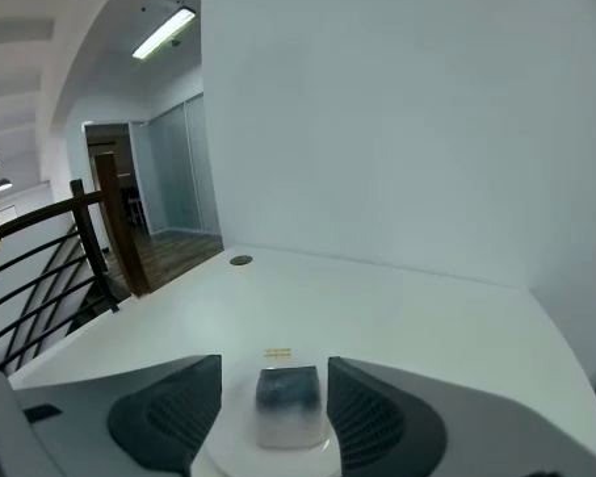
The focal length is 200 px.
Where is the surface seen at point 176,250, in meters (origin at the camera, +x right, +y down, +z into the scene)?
(-2.157, 0.173, 3.154)

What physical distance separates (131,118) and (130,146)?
612 mm

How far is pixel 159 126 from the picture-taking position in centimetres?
347.0

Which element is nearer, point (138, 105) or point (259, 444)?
point (259, 444)

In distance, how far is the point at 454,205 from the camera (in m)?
0.371

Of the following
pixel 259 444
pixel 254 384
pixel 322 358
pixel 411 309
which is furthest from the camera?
pixel 411 309

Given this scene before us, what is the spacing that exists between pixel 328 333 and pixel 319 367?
64 mm

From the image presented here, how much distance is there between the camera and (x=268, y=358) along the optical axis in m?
0.233

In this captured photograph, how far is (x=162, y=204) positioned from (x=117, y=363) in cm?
519.2

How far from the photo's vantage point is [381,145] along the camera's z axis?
0.397 m

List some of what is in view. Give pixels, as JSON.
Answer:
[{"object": "black railing", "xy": [40, 271]}]

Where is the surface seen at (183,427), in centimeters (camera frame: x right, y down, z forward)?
(-4.3, 7.3, 4.9)

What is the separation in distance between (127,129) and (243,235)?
510.0 cm

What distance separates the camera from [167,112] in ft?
10.678

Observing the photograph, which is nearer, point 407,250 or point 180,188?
point 407,250

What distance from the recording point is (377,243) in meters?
0.465

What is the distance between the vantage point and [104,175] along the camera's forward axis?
1056 millimetres

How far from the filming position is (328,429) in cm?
14.3
